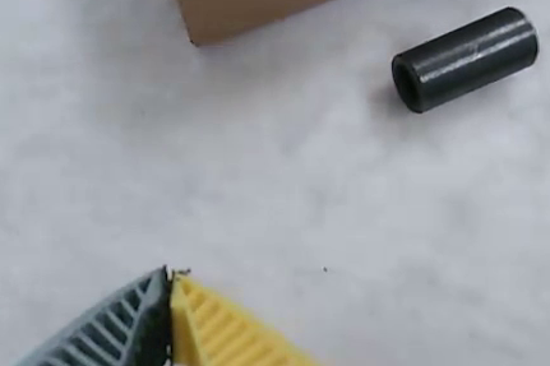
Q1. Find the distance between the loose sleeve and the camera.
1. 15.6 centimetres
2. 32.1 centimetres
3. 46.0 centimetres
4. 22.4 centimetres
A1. 1.

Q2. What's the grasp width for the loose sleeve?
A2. 1.7 centimetres

